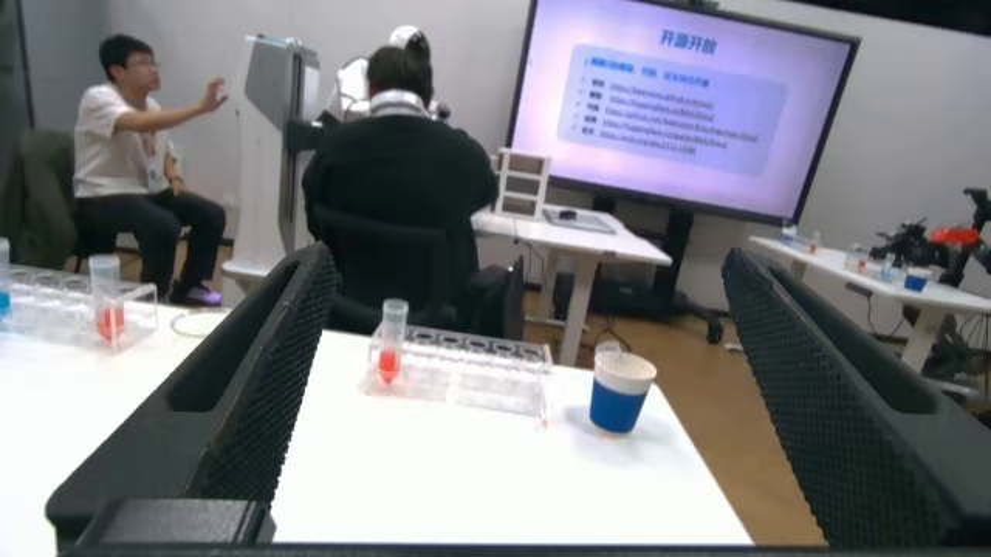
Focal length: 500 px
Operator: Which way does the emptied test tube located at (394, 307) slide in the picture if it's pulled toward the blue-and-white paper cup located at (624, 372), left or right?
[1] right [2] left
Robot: [1]
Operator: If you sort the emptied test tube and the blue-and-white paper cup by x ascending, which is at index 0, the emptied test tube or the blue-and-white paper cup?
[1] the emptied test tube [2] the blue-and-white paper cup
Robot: [1]
